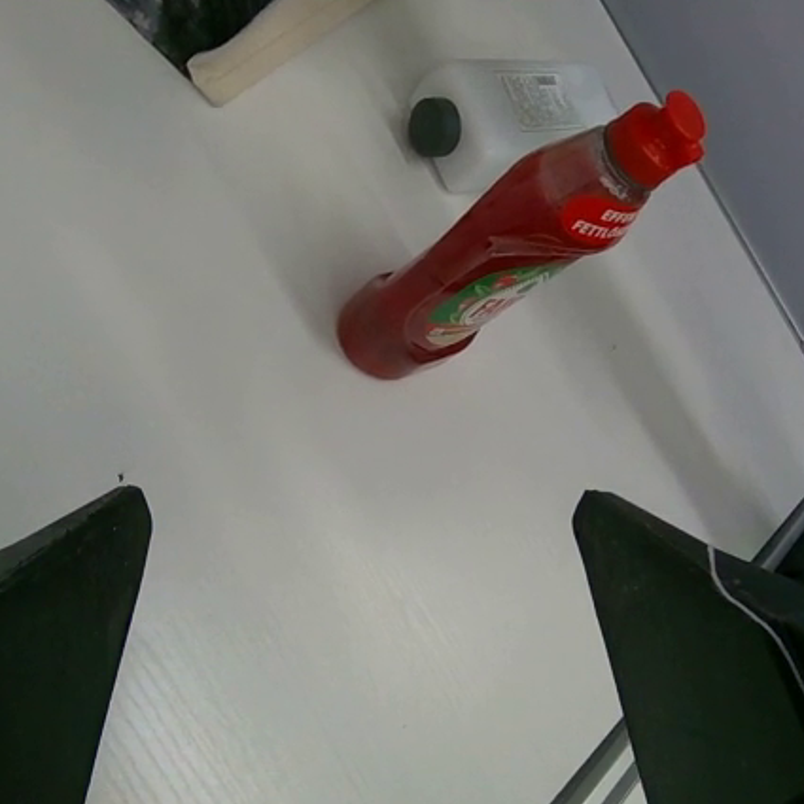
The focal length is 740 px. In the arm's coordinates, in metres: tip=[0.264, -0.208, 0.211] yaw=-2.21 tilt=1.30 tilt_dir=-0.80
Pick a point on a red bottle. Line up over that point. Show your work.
Red bottle: pixel (560, 207)
Where the gripper would land: (132, 619)
Error right in the picture ~ 0.111 m
Error up in the picture ~ 0.150 m
Picture right, in the arm's axes = (cos(yaw), sin(yaw)) = (cos(-2.21), sin(-2.21)) = (-0.597, -0.803)
Picture up, in the arm's axes = (-sin(yaw), cos(yaw)) = (0.803, -0.597)
Move = error right * picture right + error up * picture up = 0.111 * (-0.597, -0.803) + 0.150 * (0.803, -0.597) = (0.054, -0.179) m
Goal = tip + move = (0.264, -0.208) + (0.054, -0.179) = (0.318, -0.387) m
Distance to move = sqrt(0.054**2 + (-0.179)**2) = 0.187 m
Already lined up (within 0.02 m)? 0.187 >= 0.02, so no
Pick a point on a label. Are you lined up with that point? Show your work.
Label: pixel (490, 296)
Where the gripper would land: (132, 619)
Error right in the picture ~ 0.123 m
Error up in the picture ~ 0.145 m
Picture right, in the arm's axes = (cos(yaw), sin(yaw)) = (cos(-2.21), sin(-2.21)) = (-0.597, -0.803)
Picture up, in the arm's axes = (-sin(yaw), cos(yaw)) = (0.803, -0.597)
Move = error right * picture right + error up * picture up = 0.123 * (-0.597, -0.803) + 0.145 * (0.803, -0.597) = (0.043, -0.185) m
Goal = tip + move = (0.264, -0.208) + (0.043, -0.185) = (0.307, -0.393) m
Distance to move = sqrt(0.043**2 + (-0.185)**2) = 0.190 m
Lined up (within 0.02 m)? 0.190 >= 0.02, so no
